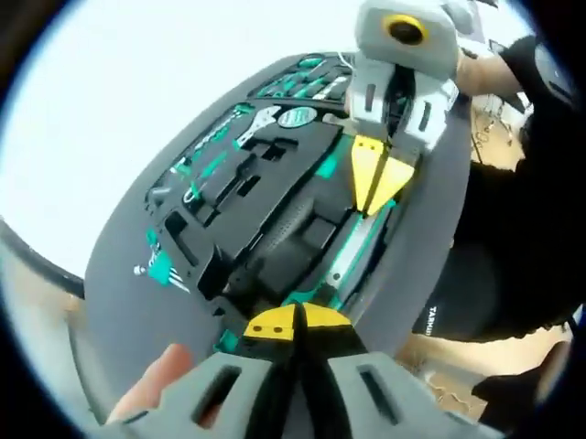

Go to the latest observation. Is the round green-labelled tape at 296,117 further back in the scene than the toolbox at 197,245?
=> yes
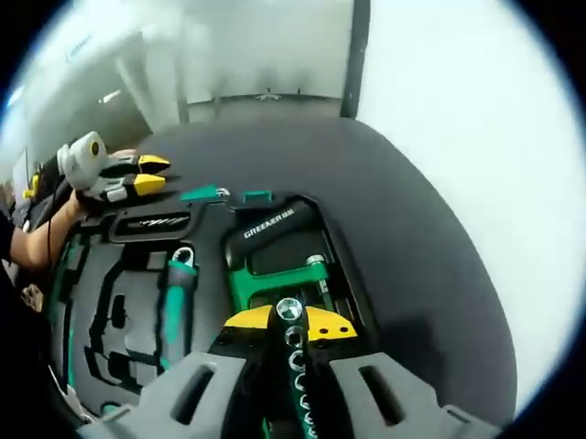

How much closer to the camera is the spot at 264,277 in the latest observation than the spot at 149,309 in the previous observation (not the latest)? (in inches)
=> 2.2 inches
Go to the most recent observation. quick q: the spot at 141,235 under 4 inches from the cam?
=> no
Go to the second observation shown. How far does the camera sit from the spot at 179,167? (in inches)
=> 12.1 inches
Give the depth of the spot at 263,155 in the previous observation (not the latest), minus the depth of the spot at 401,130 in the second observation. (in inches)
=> -6.1 inches
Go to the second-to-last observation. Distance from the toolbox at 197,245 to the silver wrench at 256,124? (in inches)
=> 7.7 inches
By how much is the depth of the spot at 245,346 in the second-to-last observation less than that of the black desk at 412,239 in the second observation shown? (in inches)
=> 5.6 inches
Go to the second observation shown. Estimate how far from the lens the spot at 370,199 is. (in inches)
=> 10.2 inches
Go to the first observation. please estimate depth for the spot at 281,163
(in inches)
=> 8.0 inches
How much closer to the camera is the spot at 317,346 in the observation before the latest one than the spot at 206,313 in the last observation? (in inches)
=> 2.0 inches
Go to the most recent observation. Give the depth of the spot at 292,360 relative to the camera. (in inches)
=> 3.8 inches
